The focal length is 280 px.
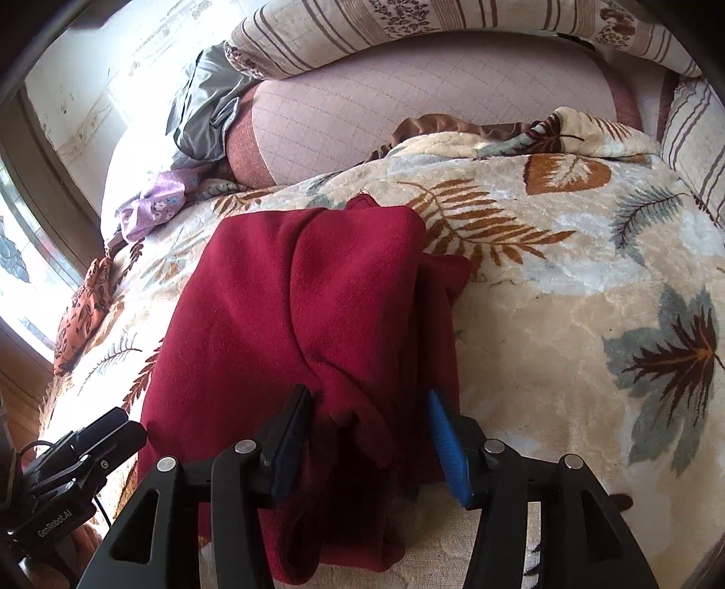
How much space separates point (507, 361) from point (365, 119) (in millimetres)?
380

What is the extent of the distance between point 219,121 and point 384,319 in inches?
20.55

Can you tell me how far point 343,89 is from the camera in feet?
1.007

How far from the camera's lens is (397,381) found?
123mm

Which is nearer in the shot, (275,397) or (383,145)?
(275,397)

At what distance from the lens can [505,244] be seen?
0.195m

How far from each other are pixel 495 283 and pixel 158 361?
24.0 cm

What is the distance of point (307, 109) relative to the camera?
33.1 centimetres

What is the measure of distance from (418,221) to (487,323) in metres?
0.078

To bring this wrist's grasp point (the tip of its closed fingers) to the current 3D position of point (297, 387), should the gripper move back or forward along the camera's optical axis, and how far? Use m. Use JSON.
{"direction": "back", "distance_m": 0.020}

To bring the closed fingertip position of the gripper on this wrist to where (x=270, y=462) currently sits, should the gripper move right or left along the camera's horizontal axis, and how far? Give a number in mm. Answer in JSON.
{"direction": "left", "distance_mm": 28}

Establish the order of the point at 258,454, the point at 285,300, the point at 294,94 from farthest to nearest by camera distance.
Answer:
the point at 294,94
the point at 285,300
the point at 258,454

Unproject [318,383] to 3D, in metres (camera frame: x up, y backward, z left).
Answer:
(-0.027, -0.120, 0.020)

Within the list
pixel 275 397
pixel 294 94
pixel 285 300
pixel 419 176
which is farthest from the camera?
pixel 294 94

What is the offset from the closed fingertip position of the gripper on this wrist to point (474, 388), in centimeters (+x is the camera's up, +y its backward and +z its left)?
(-0.1, -1.8, -6.2)

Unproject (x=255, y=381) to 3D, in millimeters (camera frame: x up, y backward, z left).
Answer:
(-30, -132, 55)

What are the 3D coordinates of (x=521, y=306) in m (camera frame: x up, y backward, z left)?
(0.010, -0.164, -0.104)

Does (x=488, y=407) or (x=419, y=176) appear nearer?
(x=488, y=407)

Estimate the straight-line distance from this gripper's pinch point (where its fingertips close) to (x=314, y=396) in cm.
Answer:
2.7

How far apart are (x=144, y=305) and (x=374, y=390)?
38.4cm

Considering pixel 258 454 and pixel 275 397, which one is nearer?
pixel 258 454

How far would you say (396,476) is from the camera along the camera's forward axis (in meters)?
0.108

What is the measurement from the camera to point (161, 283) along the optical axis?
0.338m

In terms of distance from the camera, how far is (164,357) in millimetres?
150

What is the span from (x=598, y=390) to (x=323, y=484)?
15.6 centimetres

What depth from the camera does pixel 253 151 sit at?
384mm

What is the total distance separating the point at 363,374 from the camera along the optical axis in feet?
0.378
